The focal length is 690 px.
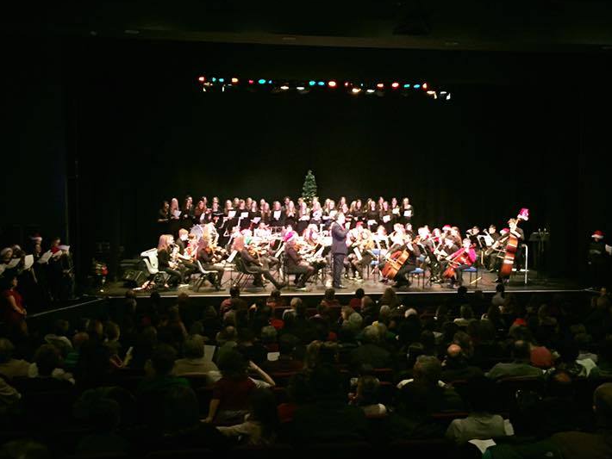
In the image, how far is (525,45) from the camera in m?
13.8

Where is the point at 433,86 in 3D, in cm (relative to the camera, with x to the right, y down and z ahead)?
(342, -384, 1869)

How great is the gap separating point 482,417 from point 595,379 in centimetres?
170

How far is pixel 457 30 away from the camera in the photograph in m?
13.2

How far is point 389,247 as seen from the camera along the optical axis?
585 inches

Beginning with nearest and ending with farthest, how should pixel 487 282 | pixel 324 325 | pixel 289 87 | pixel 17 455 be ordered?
pixel 17 455
pixel 324 325
pixel 487 282
pixel 289 87

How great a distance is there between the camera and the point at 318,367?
14.1ft

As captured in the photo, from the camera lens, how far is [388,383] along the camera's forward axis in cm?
548

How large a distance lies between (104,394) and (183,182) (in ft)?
51.9

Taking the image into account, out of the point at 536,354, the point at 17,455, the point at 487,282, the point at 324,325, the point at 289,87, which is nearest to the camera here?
the point at 17,455

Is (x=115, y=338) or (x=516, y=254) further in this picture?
(x=516, y=254)

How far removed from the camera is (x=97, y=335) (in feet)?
22.9

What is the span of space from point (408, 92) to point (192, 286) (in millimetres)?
8476

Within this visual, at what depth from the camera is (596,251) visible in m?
14.4

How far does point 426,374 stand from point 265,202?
14.9 m

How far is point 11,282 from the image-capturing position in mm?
9882

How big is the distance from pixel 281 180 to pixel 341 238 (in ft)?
25.1

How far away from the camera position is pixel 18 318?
29.4 feet

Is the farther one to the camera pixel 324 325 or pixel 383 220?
pixel 383 220

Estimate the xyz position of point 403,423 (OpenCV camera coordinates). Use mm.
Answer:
(575, 1139, 4021)

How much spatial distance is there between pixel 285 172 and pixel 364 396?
16.2 m

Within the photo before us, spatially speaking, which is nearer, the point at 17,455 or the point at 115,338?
the point at 17,455

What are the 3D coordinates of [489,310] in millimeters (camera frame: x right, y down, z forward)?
(2174, 962, 8173)
